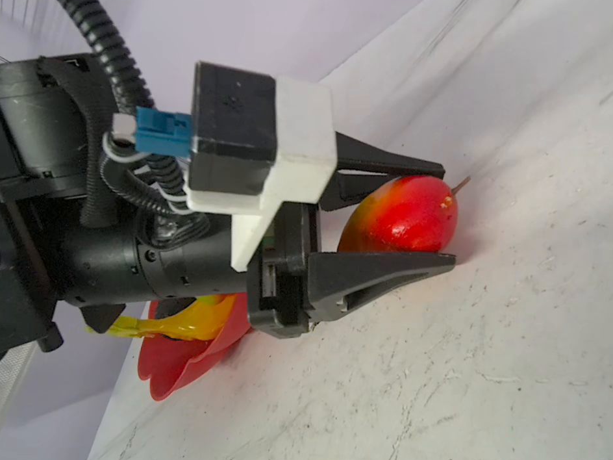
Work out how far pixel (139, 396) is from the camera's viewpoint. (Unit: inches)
approximately 23.9 in
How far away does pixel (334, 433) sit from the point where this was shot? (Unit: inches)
approximately 10.5 in
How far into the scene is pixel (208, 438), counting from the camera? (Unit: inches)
approximately 15.7 in
